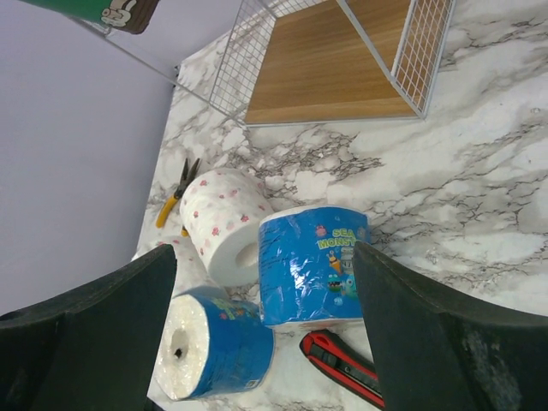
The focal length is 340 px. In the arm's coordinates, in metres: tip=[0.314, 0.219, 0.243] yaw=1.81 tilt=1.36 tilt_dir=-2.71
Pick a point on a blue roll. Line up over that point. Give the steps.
Blue roll: pixel (306, 280)
Going straight down, the gripper lands at: (437, 301)
Offset right in the picture ≈ -0.069 m
Offset up in the picture ≈ 0.016 m
Picture right, in the arm's axes = (cos(yaw), sin(yaw)) = (cos(1.81), sin(1.81)) = (-0.237, 0.972)
Picture up, in the arm's axes = (-sin(yaw), cos(yaw)) = (-0.972, -0.237)
Move = offset right × picture right + offset up × picture up = -0.069 × (-0.237, 0.972) + 0.016 × (-0.972, -0.237) = (0.001, -0.071) m
Goal = tip + move = (0.314, 0.219) + (0.001, -0.071) = (0.315, 0.148) m
Distance to move = √(0.001² + (-0.071)²) = 0.071 m
Lined up before moving (within 0.02 m)? 0.071 ≥ 0.02, so no
